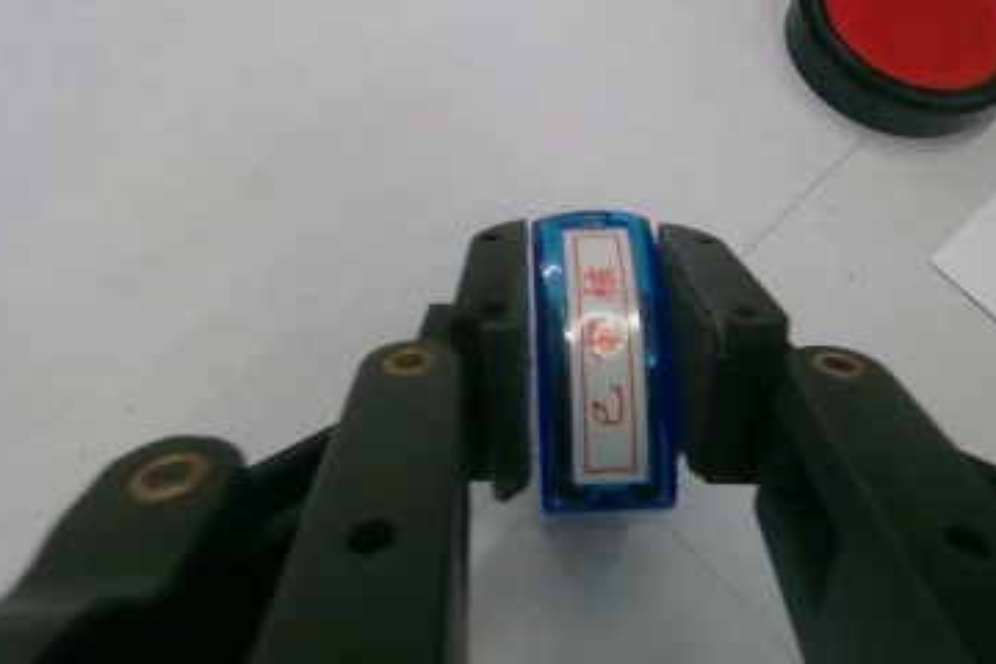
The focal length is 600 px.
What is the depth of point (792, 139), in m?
0.17
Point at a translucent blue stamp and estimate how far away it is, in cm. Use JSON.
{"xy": [604, 361], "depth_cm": 9.4}
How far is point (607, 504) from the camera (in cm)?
9.4
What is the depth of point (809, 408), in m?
0.07
